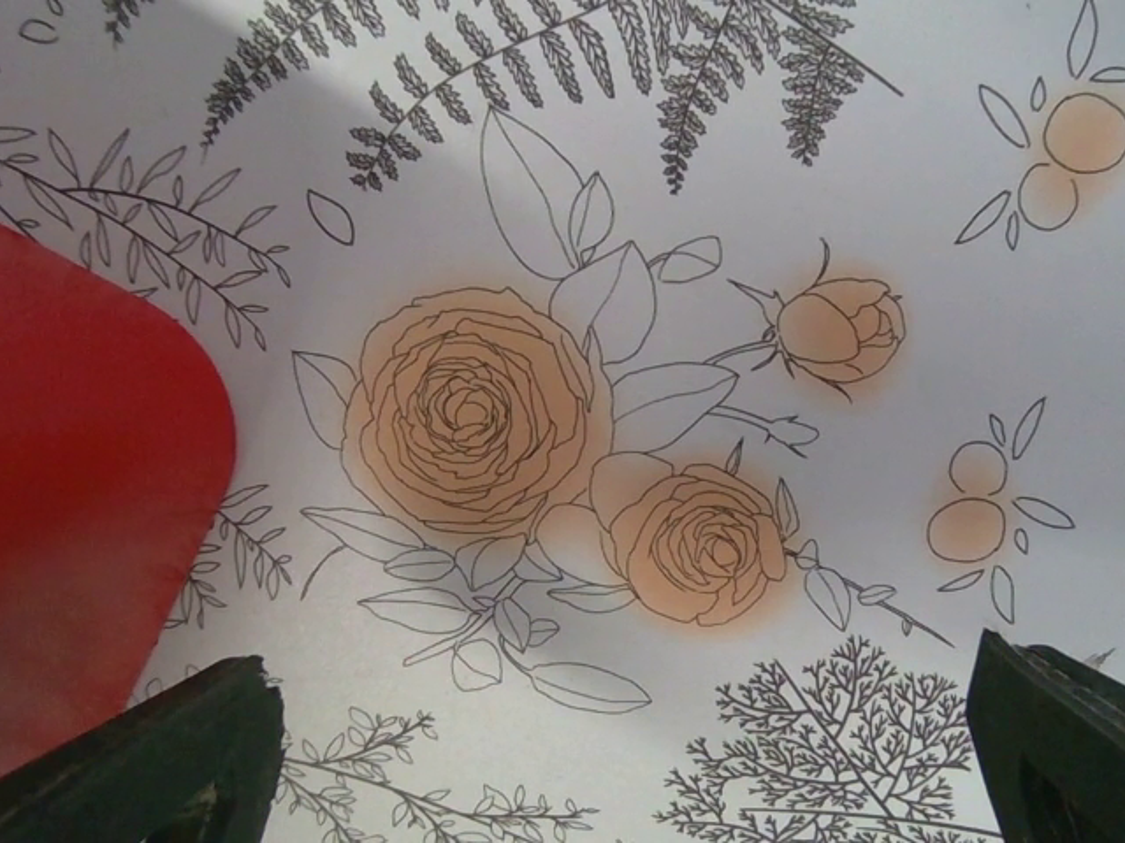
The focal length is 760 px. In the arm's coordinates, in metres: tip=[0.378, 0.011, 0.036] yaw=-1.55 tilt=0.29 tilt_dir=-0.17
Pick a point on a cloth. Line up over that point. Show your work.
Cloth: at (616, 729)
Where the gripper would land: (633, 609)
Error right in the image ~ -0.003 m
Error up in the image ~ -0.022 m
Image right, in the arm's axes = (cos(yaw), sin(yaw)) = (cos(-1.55), sin(-1.55)) = (0.021, -1.000)
Image up, in the arm's axes = (-sin(yaw), cos(yaw)) = (1.000, 0.021)
Move = error right * image right + error up * image up = -0.003 * (0.021, -1.000) + (-0.022) * (1.000, 0.021) = (-0.022, 0.003) m
Target = tip + move = (0.378, 0.011) + (-0.022, 0.003) = (0.356, 0.014) m
Distance to move = sqrt((-0.022)**2 + 0.003**2) = 0.022 m
Lined up before moving (within 0.02 m)? 0.022 >= 0.02, so no
